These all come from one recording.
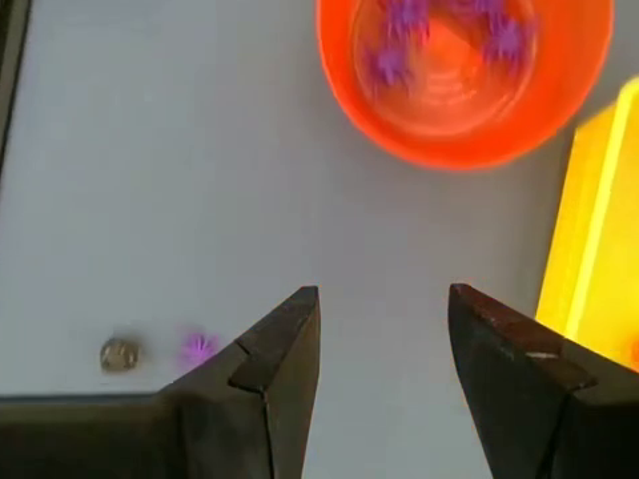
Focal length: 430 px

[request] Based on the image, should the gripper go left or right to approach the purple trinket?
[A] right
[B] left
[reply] B
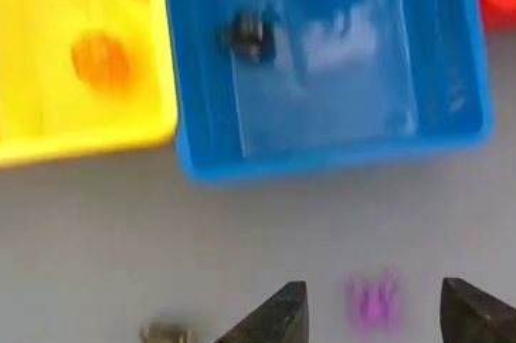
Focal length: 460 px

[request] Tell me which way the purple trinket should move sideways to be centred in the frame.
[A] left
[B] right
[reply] A
